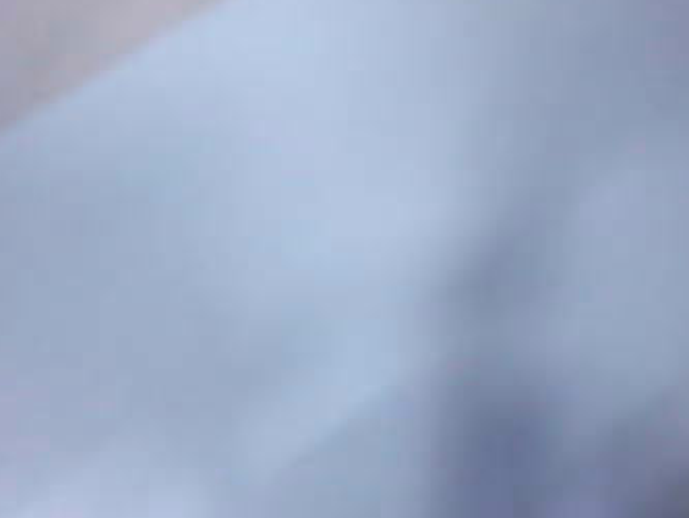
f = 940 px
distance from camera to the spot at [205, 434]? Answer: 16.6 cm
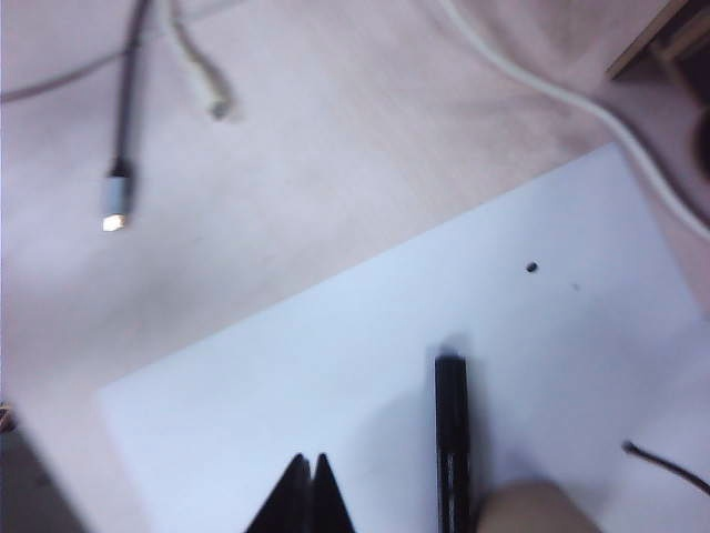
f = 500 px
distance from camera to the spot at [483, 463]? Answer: 25.4 cm
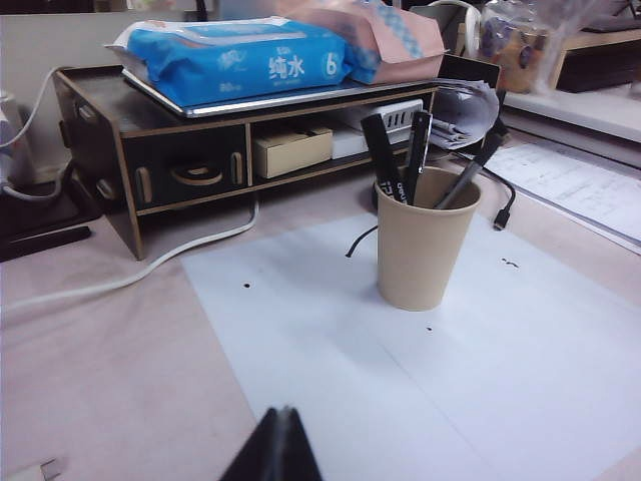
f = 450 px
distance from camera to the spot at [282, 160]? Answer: 44.2 cm
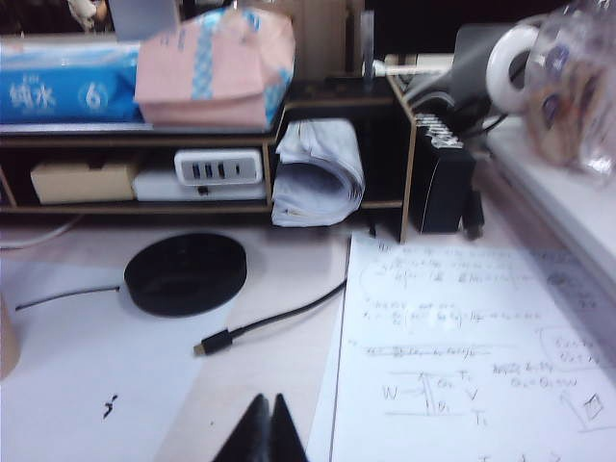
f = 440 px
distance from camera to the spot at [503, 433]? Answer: 24.9 cm
